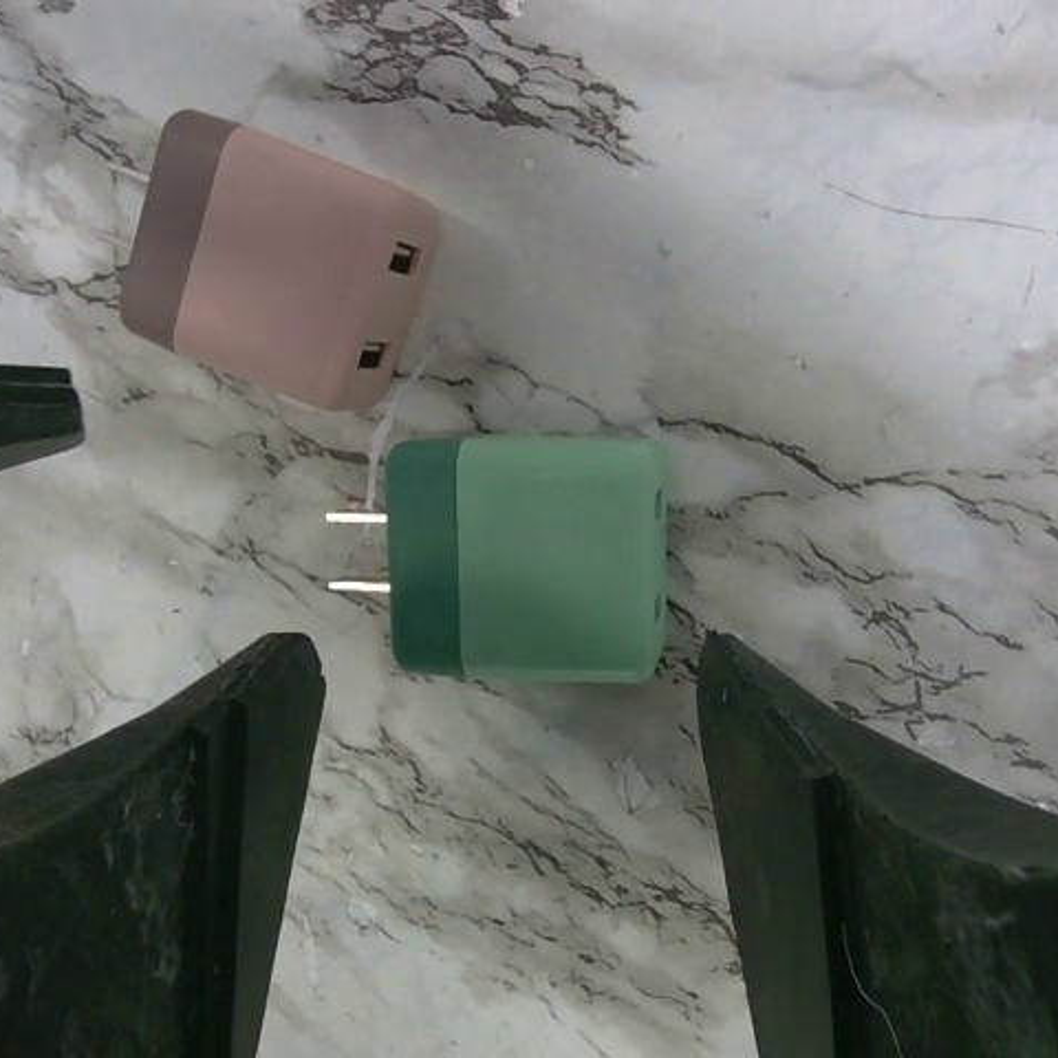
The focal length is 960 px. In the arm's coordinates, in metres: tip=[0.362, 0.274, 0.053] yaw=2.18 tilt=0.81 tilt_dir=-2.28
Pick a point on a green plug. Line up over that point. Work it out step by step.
Green plug: at (534, 556)
Going straight down, the gripper lands at: (520, 643)
Gap right in the image: about 0.003 m
Gap up in the image: about 0.014 m
Image right, in the arm's axes = (cos(yaw), sin(yaw)) = (cos(2.18), sin(2.18)) = (-0.572, 0.820)
Image up, in the arm's axes = (-sin(yaw), cos(yaw)) = (-0.820, -0.572)
Move = gap right * image right + gap up * image up = 0.003 * (-0.572, 0.820) + 0.014 * (-0.820, -0.572) = (-0.013, -0.006) m
Target = tip + move = (0.362, 0.274) + (-0.013, -0.006) = (0.349, 0.268) m
Distance to move = sqrt((-0.013)^2 + (-0.006)^2) = 0.014 m
Lined up before the move (within 0.02 m)? 0.014 < 0.02, so yes
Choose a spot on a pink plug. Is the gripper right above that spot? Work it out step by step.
Pink plug: at (285, 261)
Going straight down, the gripper lands at: (520, 643)
Gap right in the image: about -0.039 m
Gap up in the image: about 0.064 m
Image right, in the arm's axes = (cos(yaw), sin(yaw)) = (cos(2.18), sin(2.18)) = (-0.572, 0.820)
Image up, in the arm's axes = (-sin(yaw), cos(yaw)) = (-0.820, -0.572)
Move = gap right * image right + gap up * image up = -0.039 * (-0.572, 0.820) + 0.064 * (-0.820, -0.572) = (-0.030, -0.069) m
Target = tip + move = (0.362, 0.274) + (-0.030, -0.069) = (0.332, 0.205) m
Distance to move = sqrt((-0.030)^2 + (-0.069)^2) = 0.075 m
Lined up (within 0.02 m)? 0.075 >= 0.02, so no
